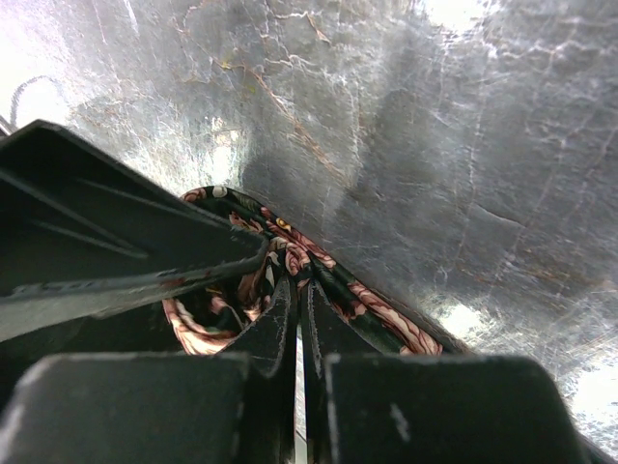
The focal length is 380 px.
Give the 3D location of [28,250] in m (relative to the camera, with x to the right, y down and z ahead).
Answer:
(-0.075, 0.005, 0.100)

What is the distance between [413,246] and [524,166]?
0.039 m

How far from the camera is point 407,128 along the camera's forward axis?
90 millimetres

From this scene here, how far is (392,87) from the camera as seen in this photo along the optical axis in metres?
0.088

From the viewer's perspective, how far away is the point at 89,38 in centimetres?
17.6

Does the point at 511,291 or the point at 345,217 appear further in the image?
the point at 345,217

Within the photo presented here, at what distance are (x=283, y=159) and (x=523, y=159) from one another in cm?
7.4

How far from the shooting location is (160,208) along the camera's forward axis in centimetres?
12.3

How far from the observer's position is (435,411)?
0.102 feet

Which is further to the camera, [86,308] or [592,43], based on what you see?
[86,308]

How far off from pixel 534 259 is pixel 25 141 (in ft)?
0.461

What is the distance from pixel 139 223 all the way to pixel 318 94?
0.218ft

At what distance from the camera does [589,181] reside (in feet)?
0.231

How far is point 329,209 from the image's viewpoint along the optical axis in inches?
4.93

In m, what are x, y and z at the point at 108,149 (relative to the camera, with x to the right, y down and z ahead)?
(-0.127, -0.053, 0.239)

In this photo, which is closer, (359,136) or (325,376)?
(325,376)

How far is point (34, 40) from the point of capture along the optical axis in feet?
0.740
